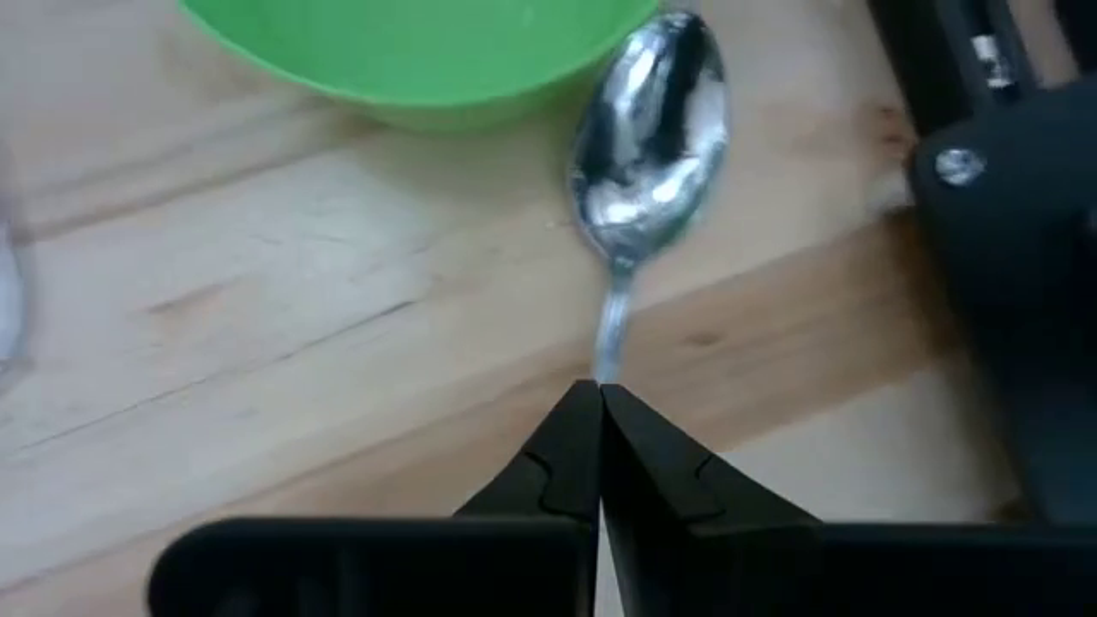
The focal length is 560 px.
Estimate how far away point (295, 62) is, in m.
0.140
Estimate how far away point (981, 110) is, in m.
0.142
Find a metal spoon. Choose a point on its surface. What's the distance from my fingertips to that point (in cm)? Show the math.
Where the fingertips would meet: pixel (602, 405), depth ≈ 10.9 cm
Metal spoon: pixel (653, 131), depth ≈ 13.5 cm
Forward = object depth - fingertip depth = 13.5 - 10.9 = 2.6 cm
Right of the fingertips ≈ 1.5 cm
Down from the fingertips ≈ -6.2 cm
Straight-line distance = √(forward² + right² + down²) = √(2.6² + 1.5² + (-6.2)²) = 6.9 cm
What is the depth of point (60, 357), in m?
0.136
